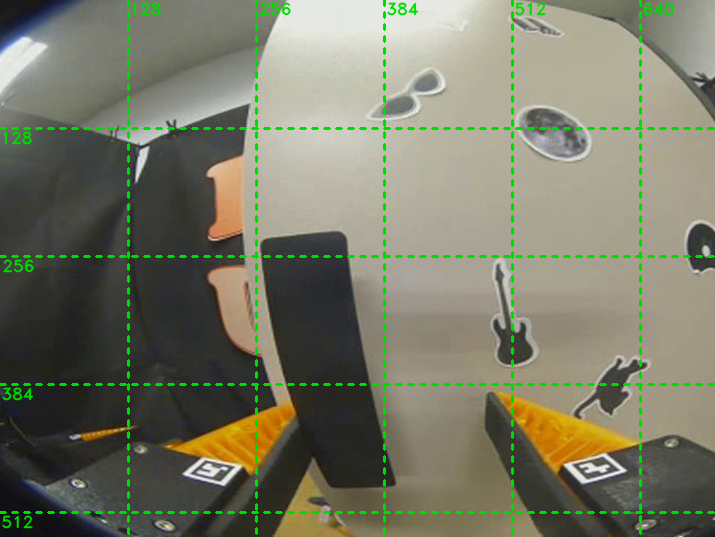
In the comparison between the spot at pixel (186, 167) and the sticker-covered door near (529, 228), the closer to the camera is the sticker-covered door near (529, 228).
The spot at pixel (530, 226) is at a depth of 14.7 cm.
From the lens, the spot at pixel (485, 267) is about 14.9 cm away.
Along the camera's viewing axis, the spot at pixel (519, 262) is 14.7 cm out.
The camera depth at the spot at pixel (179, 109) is 114.0 cm.
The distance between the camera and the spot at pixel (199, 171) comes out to 95.5 cm.
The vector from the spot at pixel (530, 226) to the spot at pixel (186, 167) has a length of 109.0 cm.
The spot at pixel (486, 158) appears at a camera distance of 15.2 cm.
